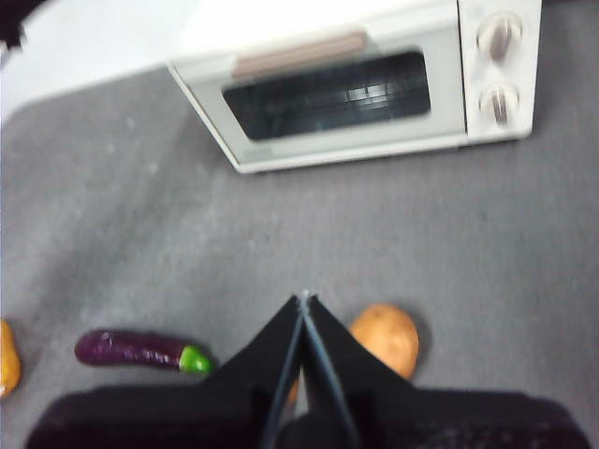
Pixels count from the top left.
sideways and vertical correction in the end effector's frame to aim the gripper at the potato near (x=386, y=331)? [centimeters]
Right 6.6 cm; down 13.8 cm

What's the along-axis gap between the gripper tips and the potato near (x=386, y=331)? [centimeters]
17.7 cm

